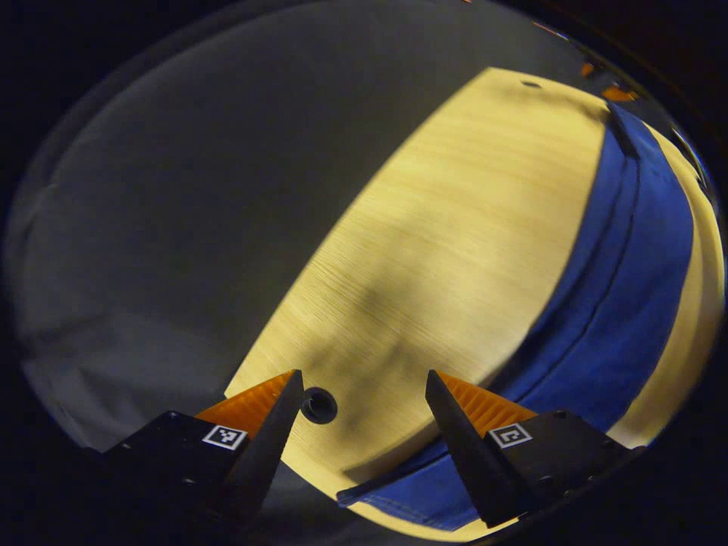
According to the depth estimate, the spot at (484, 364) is 172 mm from the camera.
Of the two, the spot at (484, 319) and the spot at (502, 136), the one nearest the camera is the spot at (484, 319).
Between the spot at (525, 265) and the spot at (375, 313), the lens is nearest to the spot at (525, 265).
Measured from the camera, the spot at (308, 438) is 206 mm away.
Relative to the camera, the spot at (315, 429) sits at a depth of 208 mm.
